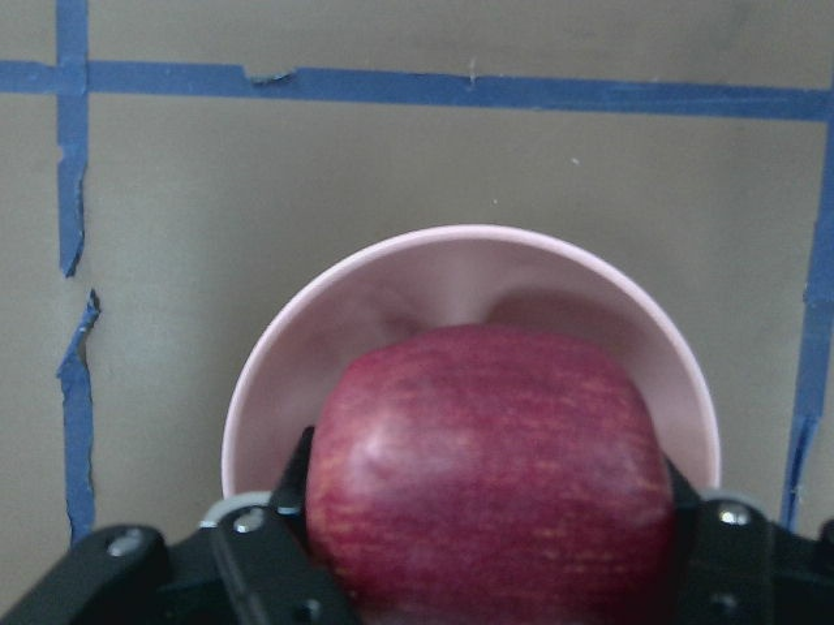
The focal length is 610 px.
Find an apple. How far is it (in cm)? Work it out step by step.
Position in the image: (488, 481)
Opposite edges: (309, 474), (667, 474)
Apparent size = 667 − 309 = 358 px
Real size ≈ 6.5 cm
Depth = focal length × real size ÷ apparent size = 610 × 6.5 ÷ 358 = 11.1 cm
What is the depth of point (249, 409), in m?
0.147
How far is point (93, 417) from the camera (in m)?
0.202
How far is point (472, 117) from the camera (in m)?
0.190
